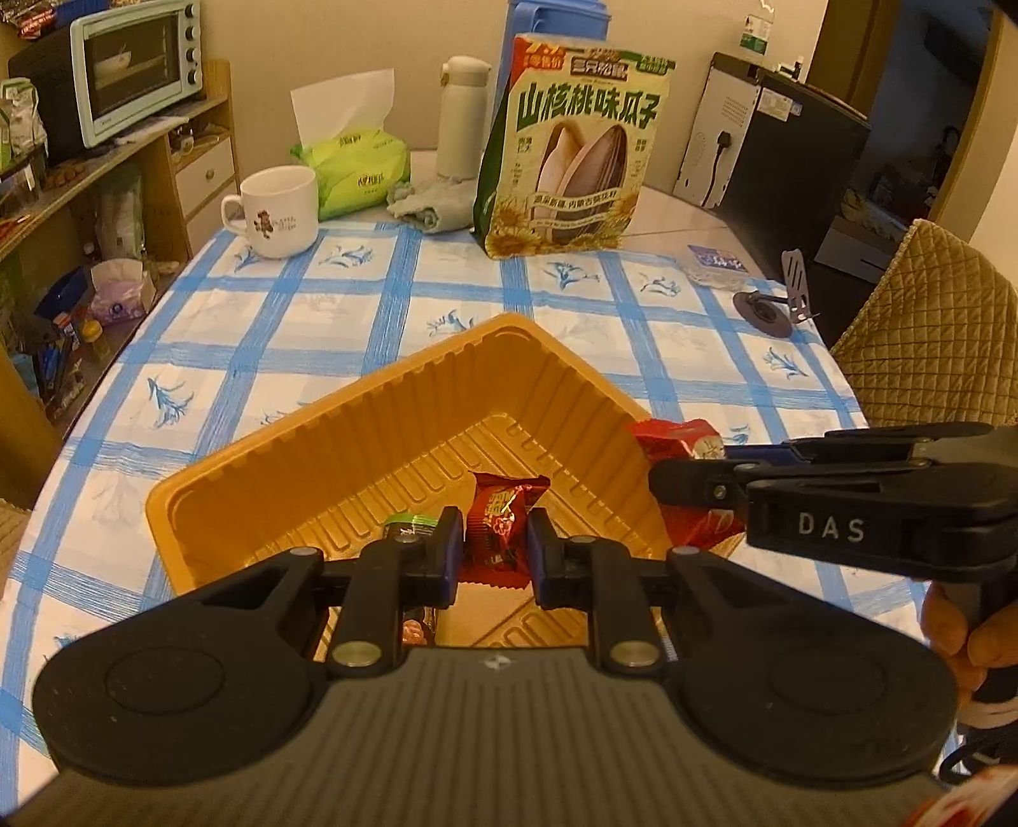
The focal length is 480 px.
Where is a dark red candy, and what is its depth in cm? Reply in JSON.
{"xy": [502, 514], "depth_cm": 14.8}
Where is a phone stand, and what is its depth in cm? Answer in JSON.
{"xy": [773, 305], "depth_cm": 53.7}
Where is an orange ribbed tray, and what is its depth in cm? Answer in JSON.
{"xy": [305, 445], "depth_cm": 25.1}
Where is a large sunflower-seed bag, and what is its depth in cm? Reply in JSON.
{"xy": [569, 147], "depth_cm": 42.6}
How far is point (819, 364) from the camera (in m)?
0.47
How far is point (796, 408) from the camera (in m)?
0.41
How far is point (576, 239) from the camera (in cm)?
52.6
